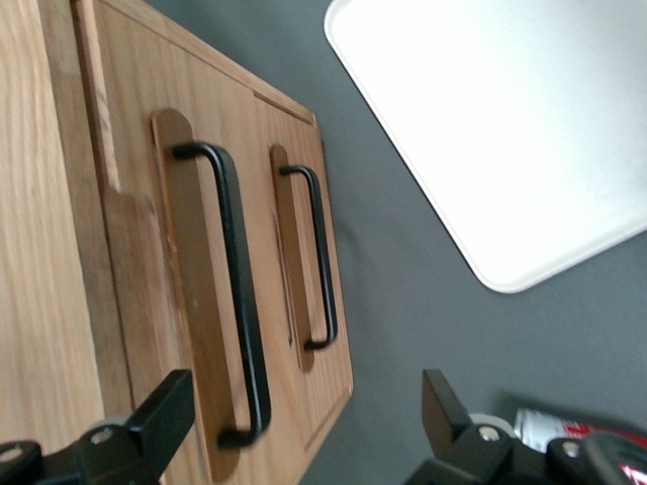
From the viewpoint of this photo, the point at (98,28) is 18 cm away.
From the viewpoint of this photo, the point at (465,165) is 42 cm away.
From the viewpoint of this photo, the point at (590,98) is 38 cm away.
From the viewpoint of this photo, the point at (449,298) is 44 cm away.
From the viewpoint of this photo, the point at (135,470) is 8 cm away.
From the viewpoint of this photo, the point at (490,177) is 41 cm away.
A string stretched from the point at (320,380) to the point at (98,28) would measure 33 cm.
